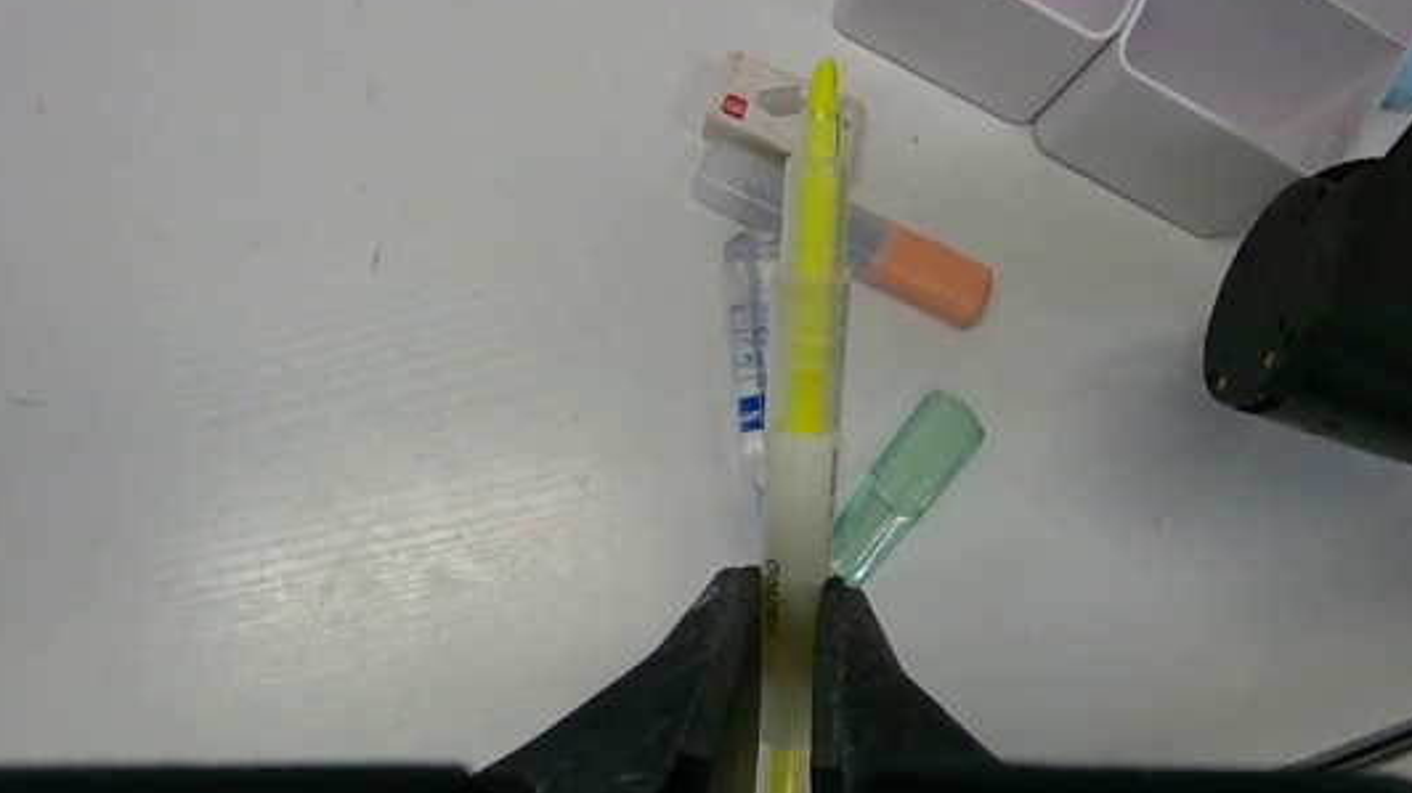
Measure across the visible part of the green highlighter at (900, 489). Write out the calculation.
True size ≈ 2.7 cm
Endpoints: (870, 465), (926, 510)
Size in the image = √((926 − 870)² + (510 − 465)²) = 72 px
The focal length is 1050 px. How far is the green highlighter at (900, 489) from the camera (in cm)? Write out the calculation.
Depth = focal length × true size / size in the image = 1050 × 2.7 / 72 = 39.4 cm
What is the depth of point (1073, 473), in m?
0.410
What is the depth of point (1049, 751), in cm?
39.6
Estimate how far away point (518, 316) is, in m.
0.367
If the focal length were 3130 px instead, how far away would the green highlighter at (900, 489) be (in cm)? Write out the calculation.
Depth = focal length × true size / size in the image = 3130 × 2.7 / 72 = 117.4 cm
